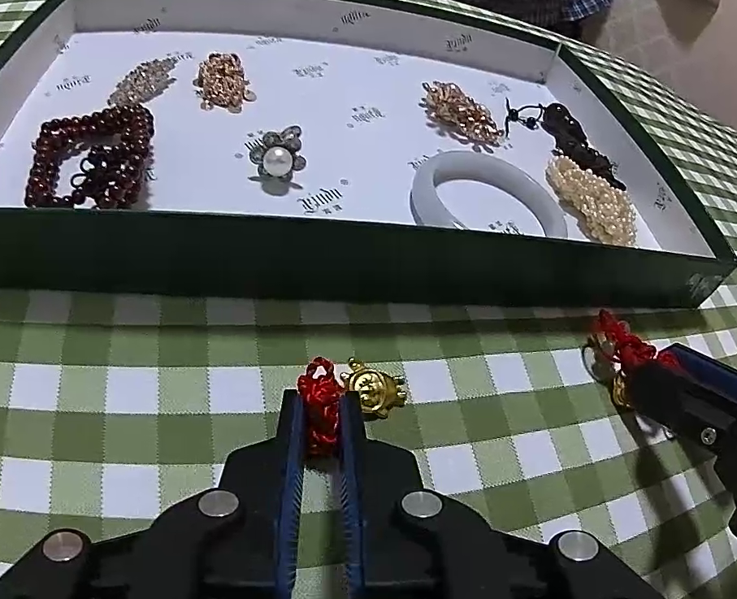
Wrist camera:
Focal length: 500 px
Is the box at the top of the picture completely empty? No, it holds several items.
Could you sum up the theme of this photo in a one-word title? Jewelry
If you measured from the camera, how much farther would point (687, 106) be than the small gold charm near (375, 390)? about 38.0 cm
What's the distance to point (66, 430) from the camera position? about 11.1 cm
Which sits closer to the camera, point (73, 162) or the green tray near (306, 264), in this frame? the green tray near (306, 264)
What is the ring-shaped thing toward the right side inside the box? A pale bangle
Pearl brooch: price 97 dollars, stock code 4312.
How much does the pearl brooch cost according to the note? 97 dollars
